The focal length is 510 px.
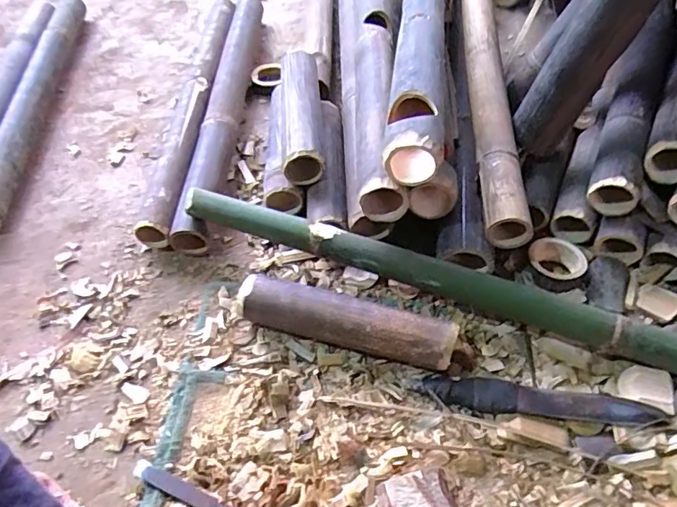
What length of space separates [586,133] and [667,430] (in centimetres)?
43.8

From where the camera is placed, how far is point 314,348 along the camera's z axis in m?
0.628

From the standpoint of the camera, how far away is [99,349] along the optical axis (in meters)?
0.637

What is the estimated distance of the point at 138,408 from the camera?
59.3 cm

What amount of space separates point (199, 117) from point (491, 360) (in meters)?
0.580

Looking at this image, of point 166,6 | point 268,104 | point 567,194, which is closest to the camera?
point 567,194

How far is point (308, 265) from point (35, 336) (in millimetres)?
358

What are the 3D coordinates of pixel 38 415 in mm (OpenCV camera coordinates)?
(-344, 186, 589)

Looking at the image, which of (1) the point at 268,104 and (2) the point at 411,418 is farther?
(1) the point at 268,104

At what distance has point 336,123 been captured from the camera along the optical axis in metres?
0.802

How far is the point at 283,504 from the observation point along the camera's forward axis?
0.518m

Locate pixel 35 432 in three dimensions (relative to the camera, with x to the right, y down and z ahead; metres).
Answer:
(-0.340, 0.201, 0.577)

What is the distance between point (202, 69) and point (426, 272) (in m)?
0.577

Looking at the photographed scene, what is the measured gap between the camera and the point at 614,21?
1.954ft

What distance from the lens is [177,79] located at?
972 millimetres

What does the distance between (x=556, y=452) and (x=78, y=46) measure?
1.084 meters

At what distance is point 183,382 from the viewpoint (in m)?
0.606

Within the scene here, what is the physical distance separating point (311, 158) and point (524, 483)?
46.2 cm

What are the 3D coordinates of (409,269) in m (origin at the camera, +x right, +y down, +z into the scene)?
(0.086, 0.020, 0.622)

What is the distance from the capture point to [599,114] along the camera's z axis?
782 millimetres

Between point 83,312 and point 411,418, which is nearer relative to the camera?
point 411,418

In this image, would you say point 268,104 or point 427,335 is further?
point 268,104

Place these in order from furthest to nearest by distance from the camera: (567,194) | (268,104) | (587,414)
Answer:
1. (268,104)
2. (567,194)
3. (587,414)
